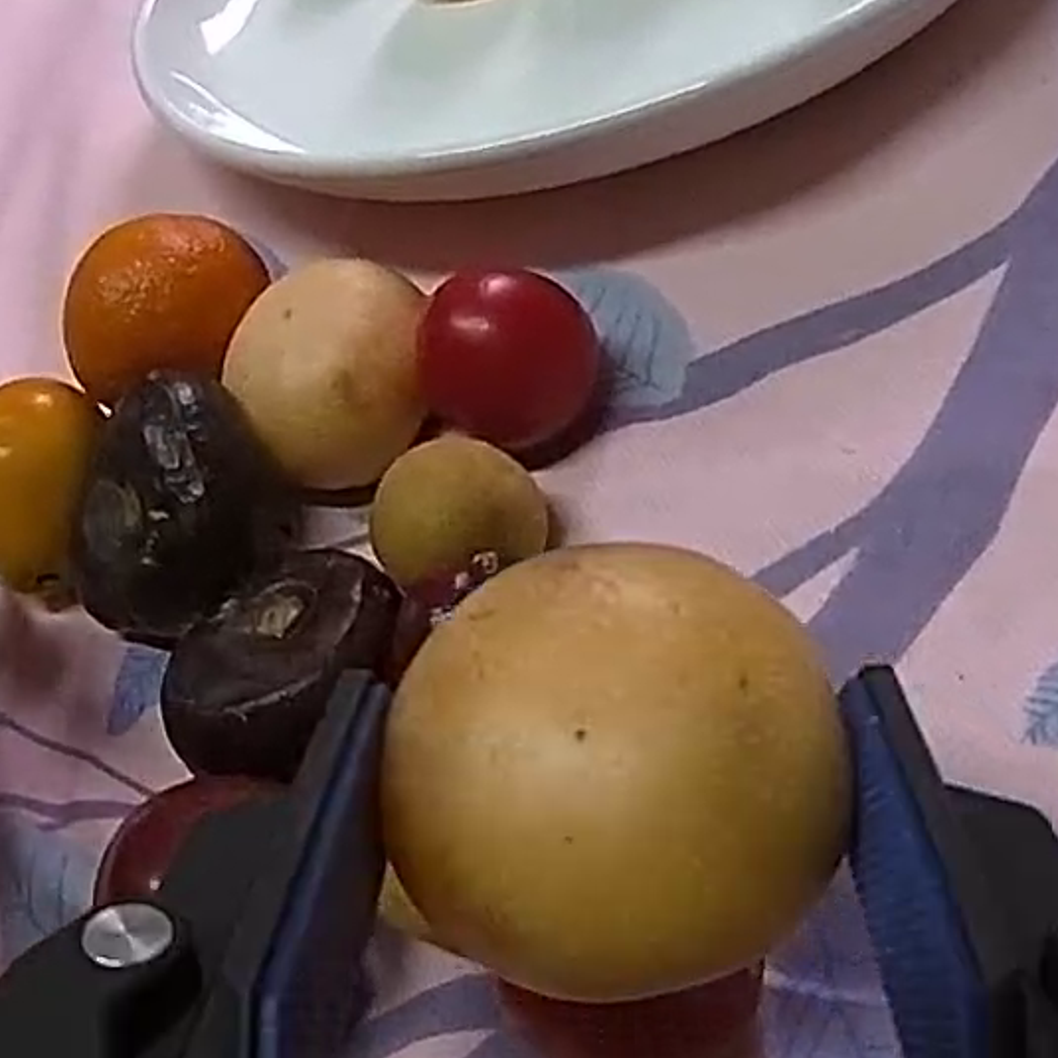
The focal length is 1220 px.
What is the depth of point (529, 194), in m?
0.259
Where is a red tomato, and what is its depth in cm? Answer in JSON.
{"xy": [515, 356], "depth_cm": 20.3}
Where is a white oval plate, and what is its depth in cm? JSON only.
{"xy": [317, 70], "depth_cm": 30.8}
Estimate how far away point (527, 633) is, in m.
0.113
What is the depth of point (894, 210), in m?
0.226
